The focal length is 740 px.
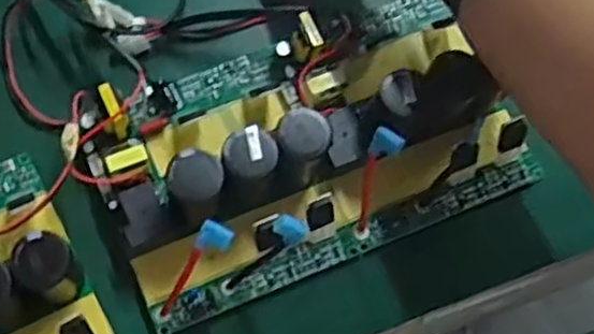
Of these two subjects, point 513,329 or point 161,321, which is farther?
point 513,329

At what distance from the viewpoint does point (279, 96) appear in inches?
17.35

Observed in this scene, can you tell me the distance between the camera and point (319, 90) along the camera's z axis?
1.390 feet

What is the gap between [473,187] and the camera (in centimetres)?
44.1

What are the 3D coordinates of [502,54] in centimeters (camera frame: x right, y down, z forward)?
(9.4, -5.2, 36.0)

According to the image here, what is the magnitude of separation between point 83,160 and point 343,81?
0.502 feet

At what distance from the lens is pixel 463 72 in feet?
1.342

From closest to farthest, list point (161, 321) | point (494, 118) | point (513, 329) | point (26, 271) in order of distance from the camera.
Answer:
point (26, 271)
point (161, 321)
point (494, 118)
point (513, 329)

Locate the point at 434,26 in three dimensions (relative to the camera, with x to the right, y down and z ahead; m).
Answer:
(0.081, -0.084, 0.459)

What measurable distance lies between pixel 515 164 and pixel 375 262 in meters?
0.101

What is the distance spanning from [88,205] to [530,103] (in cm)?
23.5

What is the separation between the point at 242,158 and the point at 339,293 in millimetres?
98

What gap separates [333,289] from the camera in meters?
0.412

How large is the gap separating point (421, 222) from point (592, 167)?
0.109 m

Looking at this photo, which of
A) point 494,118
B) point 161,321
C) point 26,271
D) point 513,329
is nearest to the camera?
point 26,271

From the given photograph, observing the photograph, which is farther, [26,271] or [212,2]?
[212,2]

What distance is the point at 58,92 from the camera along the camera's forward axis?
42.5 centimetres

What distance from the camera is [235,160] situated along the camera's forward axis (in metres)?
0.376

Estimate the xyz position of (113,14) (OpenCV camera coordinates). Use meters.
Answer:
(-0.108, -0.089, 0.426)

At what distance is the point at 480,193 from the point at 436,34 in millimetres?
100

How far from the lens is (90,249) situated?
40.0 cm

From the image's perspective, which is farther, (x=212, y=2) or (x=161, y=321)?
(x=212, y=2)

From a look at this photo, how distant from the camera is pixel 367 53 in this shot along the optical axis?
453 mm
